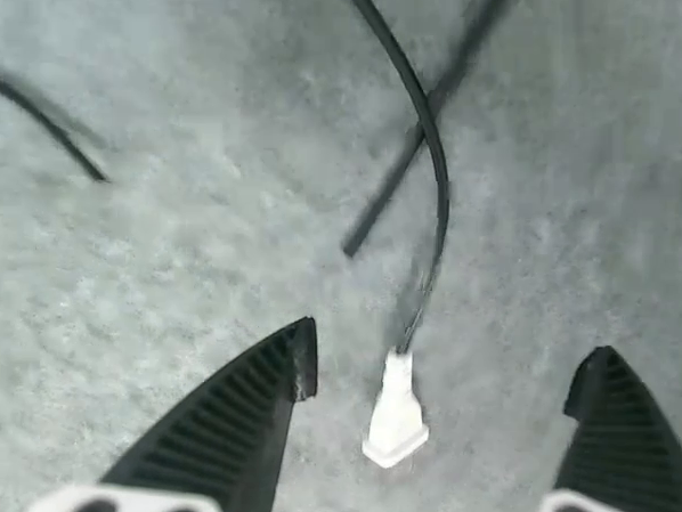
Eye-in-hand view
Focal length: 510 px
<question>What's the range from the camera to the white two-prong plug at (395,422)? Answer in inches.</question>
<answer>~7.8 in</answer>
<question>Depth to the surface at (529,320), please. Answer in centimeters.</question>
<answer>~17.6 cm</answer>
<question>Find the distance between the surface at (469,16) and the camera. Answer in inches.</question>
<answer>~5.8 in</answer>
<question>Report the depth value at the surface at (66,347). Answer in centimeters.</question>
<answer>~21.4 cm</answer>
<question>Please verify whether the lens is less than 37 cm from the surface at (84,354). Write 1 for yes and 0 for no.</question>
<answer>1</answer>
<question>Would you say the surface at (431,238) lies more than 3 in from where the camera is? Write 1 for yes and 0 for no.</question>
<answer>1</answer>
